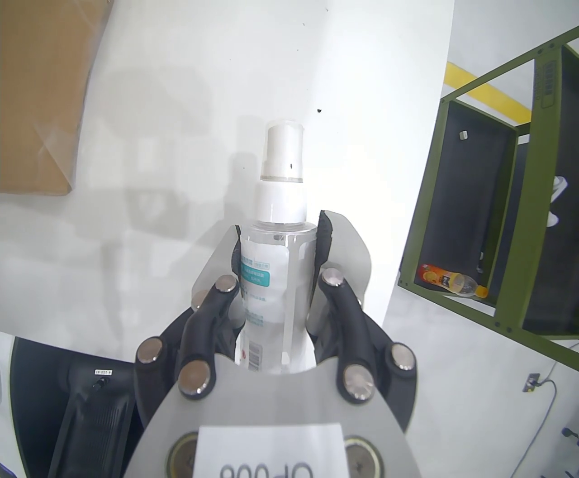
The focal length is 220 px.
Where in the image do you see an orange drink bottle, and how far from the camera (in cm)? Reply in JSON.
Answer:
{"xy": [452, 283], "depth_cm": 64.0}

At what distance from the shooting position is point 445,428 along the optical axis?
0.995m

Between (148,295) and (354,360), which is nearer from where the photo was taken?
(354,360)

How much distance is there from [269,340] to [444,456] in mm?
1703

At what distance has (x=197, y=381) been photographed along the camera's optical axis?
55mm

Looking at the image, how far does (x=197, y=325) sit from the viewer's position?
72mm

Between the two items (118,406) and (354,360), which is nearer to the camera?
(354,360)

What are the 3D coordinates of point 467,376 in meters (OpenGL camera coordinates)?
(0.939, -0.713, -0.992)

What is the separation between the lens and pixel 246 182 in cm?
15.7

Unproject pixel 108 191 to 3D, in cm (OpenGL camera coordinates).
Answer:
(-11.8, 2.9, -14.6)

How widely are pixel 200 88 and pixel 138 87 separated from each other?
0.042 meters

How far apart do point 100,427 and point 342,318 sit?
2.310 feet

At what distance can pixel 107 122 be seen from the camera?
142mm

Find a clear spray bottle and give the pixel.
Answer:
[277,272]

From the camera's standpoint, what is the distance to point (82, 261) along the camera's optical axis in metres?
0.148

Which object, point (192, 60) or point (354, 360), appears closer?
point (354, 360)

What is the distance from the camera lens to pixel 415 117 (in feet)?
0.558

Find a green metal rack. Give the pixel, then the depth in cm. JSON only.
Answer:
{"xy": [479, 181], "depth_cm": 74.5}

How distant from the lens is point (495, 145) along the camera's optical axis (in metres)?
0.743

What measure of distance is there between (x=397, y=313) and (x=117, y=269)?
3.316 feet
